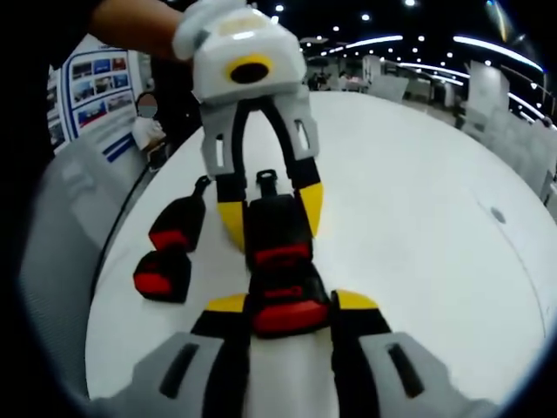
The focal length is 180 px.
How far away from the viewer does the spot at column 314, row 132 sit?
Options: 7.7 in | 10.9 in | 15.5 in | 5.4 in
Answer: 5.4 in
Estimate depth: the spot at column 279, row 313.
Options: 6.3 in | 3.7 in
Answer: 3.7 in
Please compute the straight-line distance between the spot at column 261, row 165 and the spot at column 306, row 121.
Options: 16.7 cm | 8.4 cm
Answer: 16.7 cm
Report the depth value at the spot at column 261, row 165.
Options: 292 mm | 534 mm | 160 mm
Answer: 292 mm
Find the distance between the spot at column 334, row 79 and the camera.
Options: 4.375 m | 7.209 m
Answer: 4.375 m
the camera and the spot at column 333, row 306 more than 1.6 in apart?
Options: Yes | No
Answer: Yes
